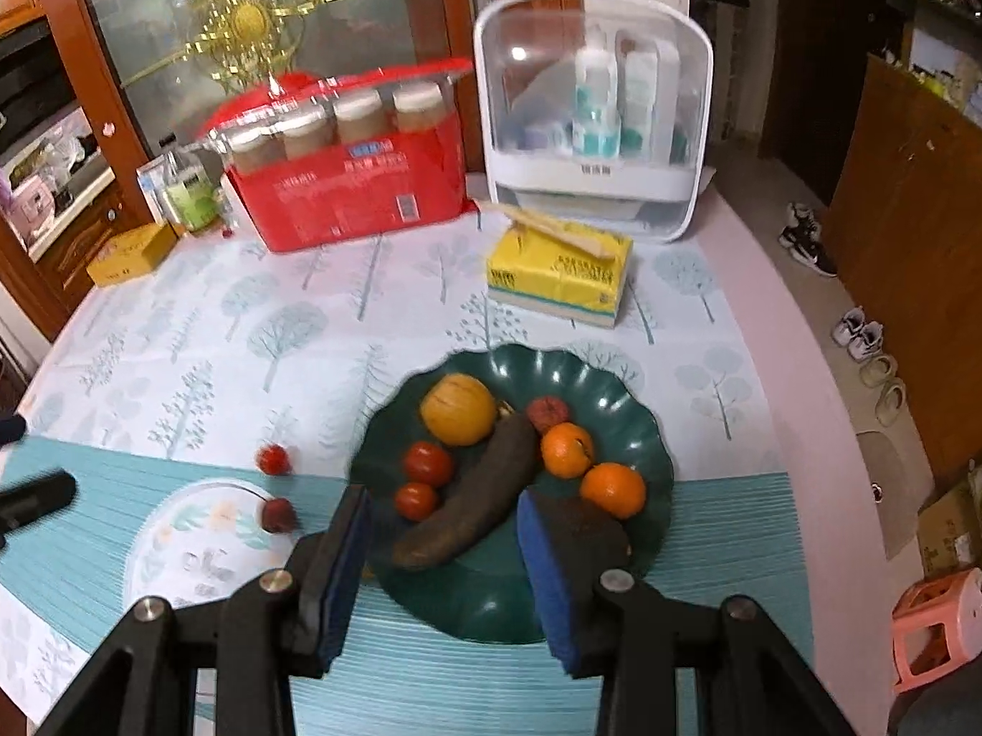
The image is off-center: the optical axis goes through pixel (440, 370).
Assuming the axes x right, y down, z forward, what is the location of the yellow tissue pack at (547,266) in cm relative to the camera?
=> (9.7, -10.8, 39.0)
